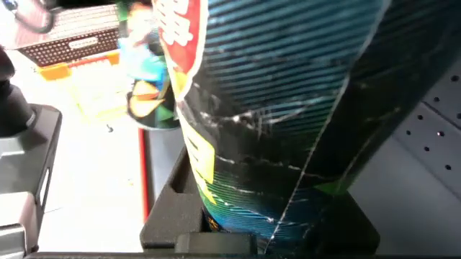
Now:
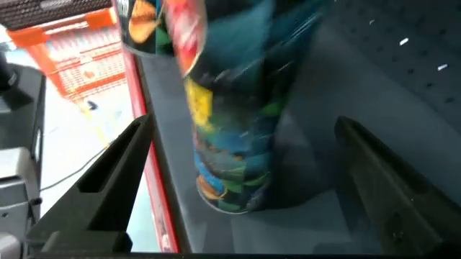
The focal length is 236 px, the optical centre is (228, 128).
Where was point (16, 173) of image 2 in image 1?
[19, 221]
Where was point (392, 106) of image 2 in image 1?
[408, 188]
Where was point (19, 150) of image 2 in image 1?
[24, 195]
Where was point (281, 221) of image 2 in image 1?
out of view
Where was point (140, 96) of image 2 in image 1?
[142, 157]
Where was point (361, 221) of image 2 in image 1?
out of view
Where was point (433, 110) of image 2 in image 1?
[457, 198]
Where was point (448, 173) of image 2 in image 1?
out of view
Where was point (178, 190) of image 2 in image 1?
out of view
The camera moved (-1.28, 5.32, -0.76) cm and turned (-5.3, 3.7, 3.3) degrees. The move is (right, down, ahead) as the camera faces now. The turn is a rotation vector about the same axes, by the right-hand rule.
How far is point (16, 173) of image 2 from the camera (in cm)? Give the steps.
Match in image 1: (19, 221)
Lens distortion: small
Without the rotation = (19, 221) rotated by (5.3, -3.7, -3.3) degrees = (4, 214)
Shift in y = 214 - 173 = 41 px
Pixels from centre = 214 - 128 = 86 px
Depth = (focal length * move down - pixels from centre * move ahead) / shift = (236 * 5.32 - 86 * (-0.76)) / 41 = (1255.52 - (-65.36)) / 41 = 1320.88 / 41 = 32.2 cm
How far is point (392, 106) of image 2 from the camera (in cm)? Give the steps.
Match in image 1: (408, 188)
Lens distortion: small
Without the rotation = (408, 188) rotated by (5.3, -3.7, -3.3) degrees = (385, 154)
Shift in y = 154 - 106 = 48 px
Pixels from centre = 154 - 128 = 26 px
Depth = (focal length * move down - pixels from centre * move ahead) / shift = (236 * 5.32 - 26 * (-0.76)) / 48 = (1255.52 - (-19.76)) / 48 = 1275.28 / 48 = 26.6 cm
